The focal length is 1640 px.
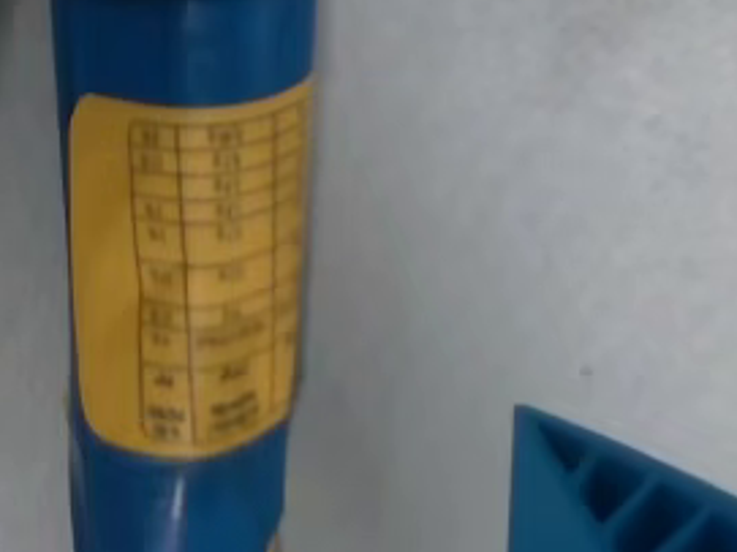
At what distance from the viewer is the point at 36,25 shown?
0.236 m

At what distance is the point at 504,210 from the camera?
25.5 cm

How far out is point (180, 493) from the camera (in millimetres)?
226

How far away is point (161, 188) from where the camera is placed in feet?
0.692

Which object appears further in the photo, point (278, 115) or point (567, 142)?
point (567, 142)

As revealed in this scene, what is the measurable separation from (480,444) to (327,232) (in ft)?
0.147

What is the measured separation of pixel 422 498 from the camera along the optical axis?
27.1 cm

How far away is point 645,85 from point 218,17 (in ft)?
0.247

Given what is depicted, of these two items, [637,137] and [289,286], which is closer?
[289,286]

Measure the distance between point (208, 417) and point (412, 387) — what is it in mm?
50

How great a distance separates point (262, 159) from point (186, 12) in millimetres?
21

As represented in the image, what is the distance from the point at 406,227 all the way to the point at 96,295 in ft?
0.178

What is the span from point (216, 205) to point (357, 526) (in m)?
0.081

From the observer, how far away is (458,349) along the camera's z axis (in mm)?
262

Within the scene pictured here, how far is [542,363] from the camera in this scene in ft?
0.869

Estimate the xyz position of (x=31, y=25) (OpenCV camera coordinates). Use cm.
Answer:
(-4.8, -3.6, 23.6)

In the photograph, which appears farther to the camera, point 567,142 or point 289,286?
point 567,142

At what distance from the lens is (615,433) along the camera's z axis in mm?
271

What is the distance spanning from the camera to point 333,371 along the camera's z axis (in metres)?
0.261

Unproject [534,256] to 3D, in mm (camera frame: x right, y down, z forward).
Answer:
(25, -3, 258)

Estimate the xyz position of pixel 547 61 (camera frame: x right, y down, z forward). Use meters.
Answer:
(0.026, -0.031, 0.247)
